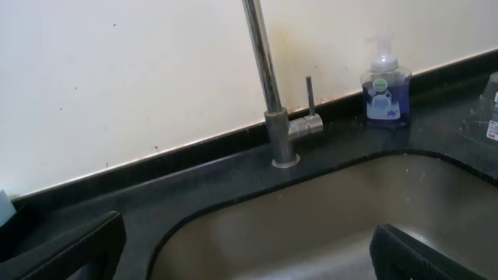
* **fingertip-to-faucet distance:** 307 mm.
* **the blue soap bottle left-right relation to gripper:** Right.
